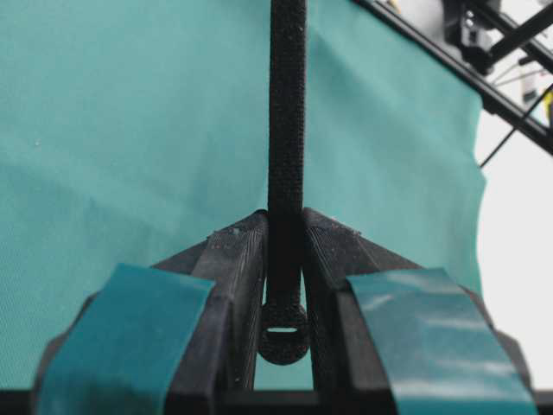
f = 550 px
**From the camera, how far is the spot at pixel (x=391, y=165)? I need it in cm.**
Approximately 48.1 cm.

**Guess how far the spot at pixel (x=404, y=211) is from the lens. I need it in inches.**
Approximately 18.4 in.

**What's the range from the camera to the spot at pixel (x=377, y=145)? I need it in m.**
Approximately 0.481 m.

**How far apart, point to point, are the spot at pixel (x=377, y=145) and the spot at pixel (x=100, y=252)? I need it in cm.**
Approximately 26.5 cm.

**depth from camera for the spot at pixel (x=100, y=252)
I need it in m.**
Approximately 0.317 m.

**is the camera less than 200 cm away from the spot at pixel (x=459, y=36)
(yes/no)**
Yes.

